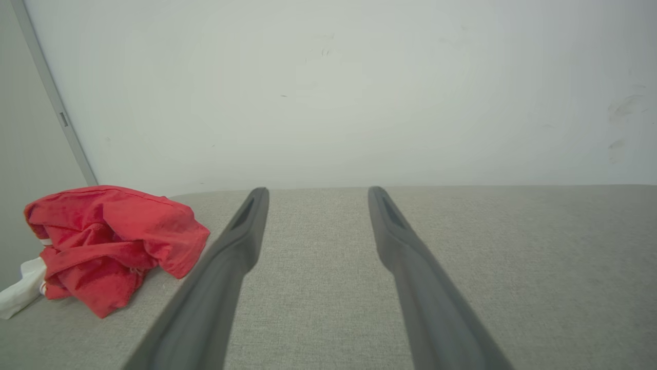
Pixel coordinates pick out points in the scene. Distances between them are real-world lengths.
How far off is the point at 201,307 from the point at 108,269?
0.29m

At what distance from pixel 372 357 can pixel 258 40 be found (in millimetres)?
622

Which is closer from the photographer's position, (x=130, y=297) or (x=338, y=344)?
(x=338, y=344)

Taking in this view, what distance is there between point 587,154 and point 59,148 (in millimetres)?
1422

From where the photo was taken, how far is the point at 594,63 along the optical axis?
0.55 m

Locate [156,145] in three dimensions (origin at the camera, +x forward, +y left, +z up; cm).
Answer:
(68.8, 48.3, 9.1)

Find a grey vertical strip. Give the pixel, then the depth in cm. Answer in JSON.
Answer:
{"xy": [52, 97], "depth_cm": 61.3}

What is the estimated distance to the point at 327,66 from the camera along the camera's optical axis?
22.98 inches

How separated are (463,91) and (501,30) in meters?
0.14

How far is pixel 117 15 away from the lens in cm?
55.5

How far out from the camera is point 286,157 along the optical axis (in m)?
0.68

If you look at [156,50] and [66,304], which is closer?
[66,304]

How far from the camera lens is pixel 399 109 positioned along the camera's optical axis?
61.6 cm

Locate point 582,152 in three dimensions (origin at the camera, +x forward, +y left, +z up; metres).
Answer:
(0.635, -0.674, 0.066)

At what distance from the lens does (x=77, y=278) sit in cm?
23.7

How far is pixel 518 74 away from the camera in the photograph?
56.8 cm

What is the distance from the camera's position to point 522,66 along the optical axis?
56.1 centimetres

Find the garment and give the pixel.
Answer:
(108, 242)

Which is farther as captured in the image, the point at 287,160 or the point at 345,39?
the point at 287,160
